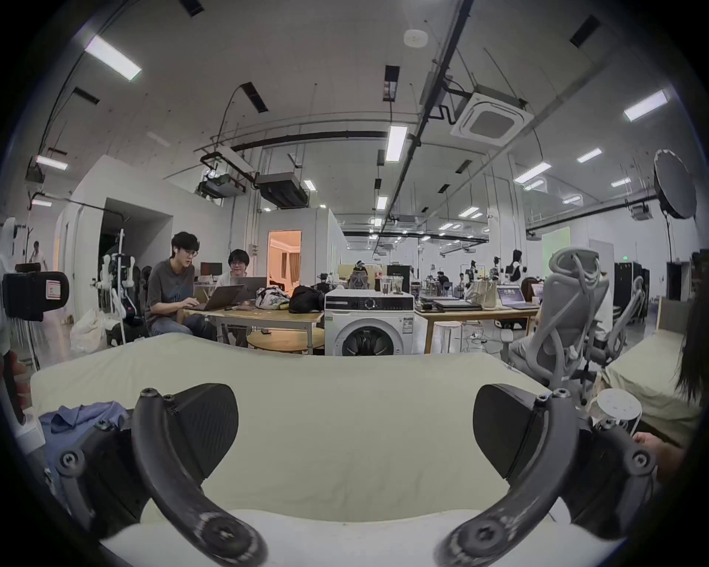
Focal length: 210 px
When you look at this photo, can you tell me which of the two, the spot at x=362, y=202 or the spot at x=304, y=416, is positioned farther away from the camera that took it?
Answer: the spot at x=362, y=202
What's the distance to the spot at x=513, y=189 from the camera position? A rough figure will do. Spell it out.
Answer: four thousand nine hundred thirty-five millimetres
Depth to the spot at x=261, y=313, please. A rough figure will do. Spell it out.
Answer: one thousand two hundred thirty-three millimetres
